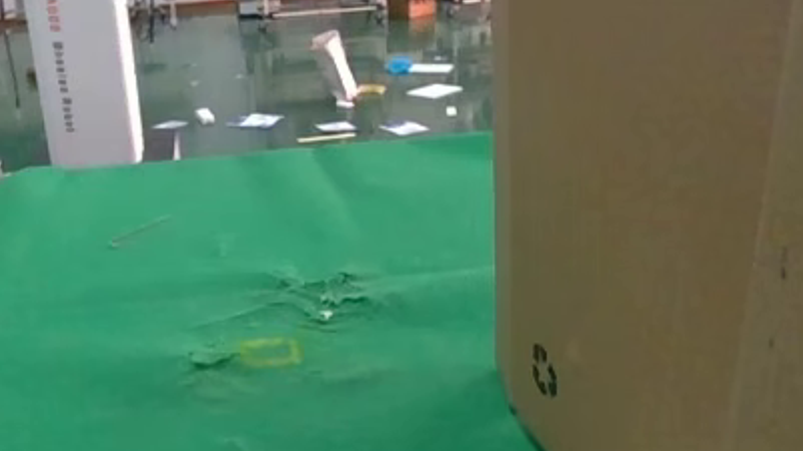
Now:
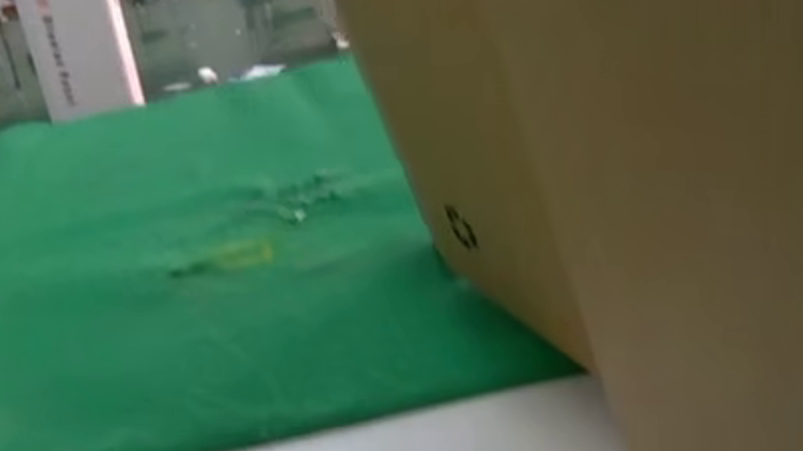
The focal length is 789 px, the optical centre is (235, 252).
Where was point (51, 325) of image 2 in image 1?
[67, 408]
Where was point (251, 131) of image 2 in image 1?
[274, 209]
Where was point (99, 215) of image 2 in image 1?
[117, 283]
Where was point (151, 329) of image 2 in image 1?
[174, 428]
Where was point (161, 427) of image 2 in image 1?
out of view
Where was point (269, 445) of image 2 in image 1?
out of view
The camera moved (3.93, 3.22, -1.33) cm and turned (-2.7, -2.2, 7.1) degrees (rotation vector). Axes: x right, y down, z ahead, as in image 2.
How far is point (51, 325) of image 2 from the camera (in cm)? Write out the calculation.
In image 1: (67, 408)
Lens distortion: small
Corrected for the turn = (67, 408) rotated by (2.7, 2.2, -7.1) degrees = (118, 386)
Disparity in x = 118 - 51 = 67 px
Pixels from centre = 118 - 235 = -117 px
Depth = (focal length * move right - pixels from centre * move ahead) / disparity = (789 * 3.93 - (-117) * (-1.33)) / 67 = (3100.77 - 155.61) / 67 = 2945.16 / 67 = 44.0 cm
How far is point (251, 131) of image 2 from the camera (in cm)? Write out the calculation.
In image 1: (274, 209)
Lens distortion: small
Corrected for the turn = (274, 209) rotated by (2.7, 2.2, -7.1) degrees = (297, 165)
Disparity in x = 297 - 251 = 46 px
Pixels from centre = 297 - 235 = 62 px
Depth = (focal length * move right - pixels from centre * move ahead) / disparity = (789 * 3.93 - 62 * (-1.33)) / 46 = (3100.77 - (-82.46)) / 46 = 3183.23 / 46 = 69.2 cm
